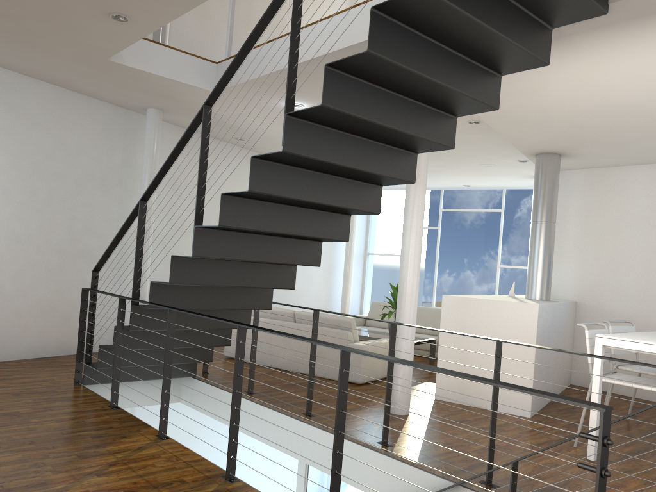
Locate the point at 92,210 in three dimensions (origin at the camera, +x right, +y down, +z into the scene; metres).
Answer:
(-2.23, -0.48, 5.38)

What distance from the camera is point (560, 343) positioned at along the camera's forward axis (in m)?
5.12

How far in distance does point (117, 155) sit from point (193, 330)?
2345 millimetres

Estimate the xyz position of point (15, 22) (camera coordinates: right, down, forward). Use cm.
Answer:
(-200, -153, 364)

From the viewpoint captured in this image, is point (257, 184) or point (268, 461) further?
point (268, 461)

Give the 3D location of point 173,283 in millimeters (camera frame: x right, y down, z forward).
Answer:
(-887, 130, 3256)

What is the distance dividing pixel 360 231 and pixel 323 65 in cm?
593

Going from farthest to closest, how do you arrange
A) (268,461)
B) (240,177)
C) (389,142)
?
(268,461) → (240,177) → (389,142)

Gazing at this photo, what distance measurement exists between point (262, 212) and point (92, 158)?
120 inches

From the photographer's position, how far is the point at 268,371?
17.0ft

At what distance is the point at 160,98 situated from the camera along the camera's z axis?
5.16 m

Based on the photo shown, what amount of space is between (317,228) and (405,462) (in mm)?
1388

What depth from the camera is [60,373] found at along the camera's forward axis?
14.6 ft

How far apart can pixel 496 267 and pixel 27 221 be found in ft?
21.4

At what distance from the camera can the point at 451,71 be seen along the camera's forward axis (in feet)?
8.21

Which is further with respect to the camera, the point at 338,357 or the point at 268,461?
the point at 268,461

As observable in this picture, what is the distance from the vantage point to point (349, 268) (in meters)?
8.98

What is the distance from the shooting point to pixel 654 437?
154 inches

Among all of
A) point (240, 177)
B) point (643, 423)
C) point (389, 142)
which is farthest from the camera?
point (240, 177)

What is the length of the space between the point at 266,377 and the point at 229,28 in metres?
3.01

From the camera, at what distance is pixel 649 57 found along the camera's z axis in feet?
9.56

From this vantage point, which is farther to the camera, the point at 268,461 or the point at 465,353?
the point at 268,461

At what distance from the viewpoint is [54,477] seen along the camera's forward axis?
2.45 metres
